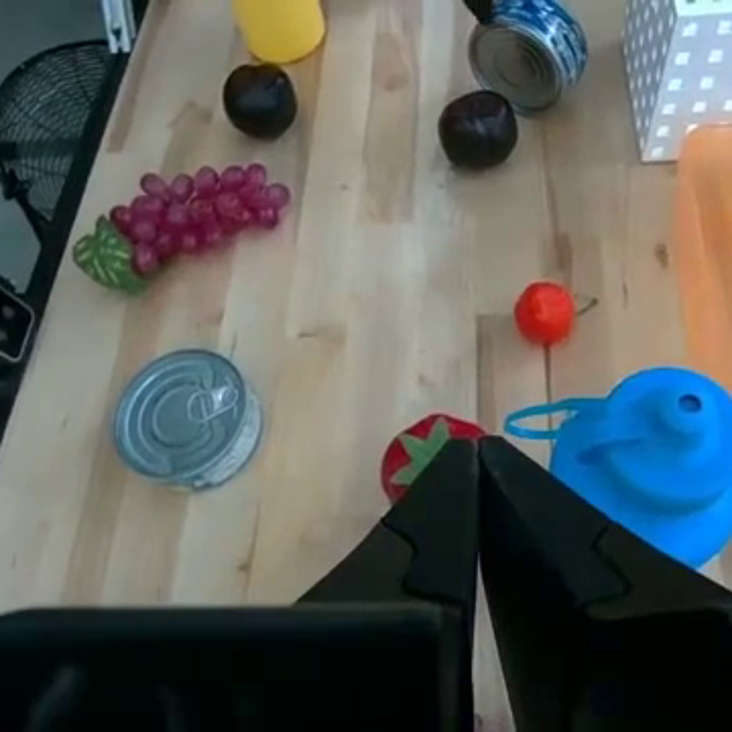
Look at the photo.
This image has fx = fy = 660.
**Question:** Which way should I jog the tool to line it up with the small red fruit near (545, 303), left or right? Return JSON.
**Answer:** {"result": "right"}

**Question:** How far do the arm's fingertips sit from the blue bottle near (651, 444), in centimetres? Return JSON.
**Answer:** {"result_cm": 11.3}

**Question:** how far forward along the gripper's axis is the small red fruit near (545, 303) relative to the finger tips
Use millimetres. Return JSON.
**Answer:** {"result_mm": 295}

